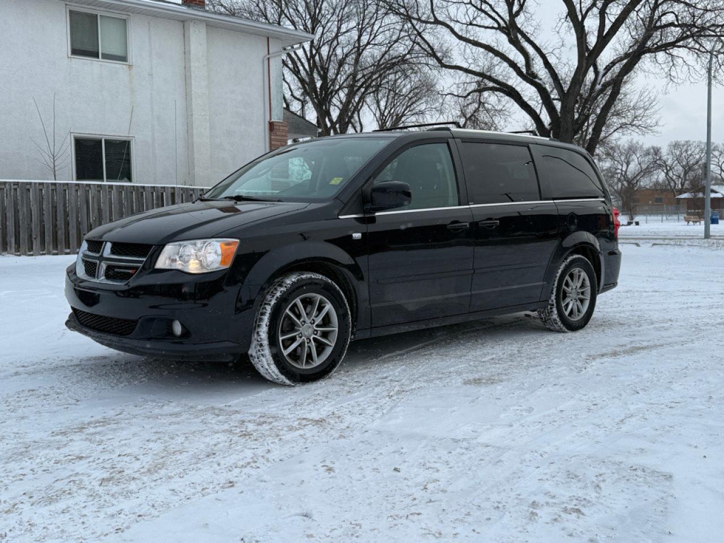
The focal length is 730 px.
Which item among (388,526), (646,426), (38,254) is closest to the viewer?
(388,526)

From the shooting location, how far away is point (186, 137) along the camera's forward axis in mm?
18641

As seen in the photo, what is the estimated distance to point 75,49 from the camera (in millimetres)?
16891

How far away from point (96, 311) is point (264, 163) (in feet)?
6.98

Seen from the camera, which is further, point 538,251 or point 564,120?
point 564,120

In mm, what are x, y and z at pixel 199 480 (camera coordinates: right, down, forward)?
(-689, 889, 3104)

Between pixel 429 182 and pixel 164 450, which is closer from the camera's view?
pixel 164 450

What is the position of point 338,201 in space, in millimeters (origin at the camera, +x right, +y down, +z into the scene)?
(-161, -482, 4996)

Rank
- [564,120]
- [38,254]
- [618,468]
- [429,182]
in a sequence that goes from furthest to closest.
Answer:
1. [564,120]
2. [38,254]
3. [429,182]
4. [618,468]

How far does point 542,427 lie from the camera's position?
3797mm

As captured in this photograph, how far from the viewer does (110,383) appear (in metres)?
4.81

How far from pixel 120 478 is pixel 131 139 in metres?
15.8

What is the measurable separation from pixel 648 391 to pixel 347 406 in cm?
188

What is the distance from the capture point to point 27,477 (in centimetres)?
312

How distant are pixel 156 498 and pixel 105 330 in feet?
6.46

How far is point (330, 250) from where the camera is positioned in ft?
15.8

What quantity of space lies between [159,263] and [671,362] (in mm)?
3668

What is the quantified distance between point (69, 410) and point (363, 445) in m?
1.80

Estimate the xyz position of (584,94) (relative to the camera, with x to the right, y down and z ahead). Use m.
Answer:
(8.90, -7.07, 29.19)

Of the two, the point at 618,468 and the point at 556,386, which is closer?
the point at 618,468

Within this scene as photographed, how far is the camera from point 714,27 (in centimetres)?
2511

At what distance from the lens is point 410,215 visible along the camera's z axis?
5.34 meters

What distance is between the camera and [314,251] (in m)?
4.70
